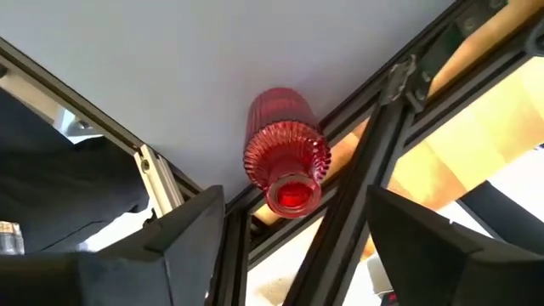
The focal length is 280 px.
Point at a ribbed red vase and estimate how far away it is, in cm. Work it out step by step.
Location: (285, 157)
Edges: (245, 172), (322, 135)
Size in the image = sqrt((322 - 245)**2 + (172 - 135)**2) = 85 px
True size ~ 5.6 cm
Depth = focal length * true size / size in the image = 280 * 5.6 / 85 = 18.4 cm
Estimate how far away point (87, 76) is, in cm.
23.9
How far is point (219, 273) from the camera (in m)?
0.208
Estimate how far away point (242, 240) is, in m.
0.240
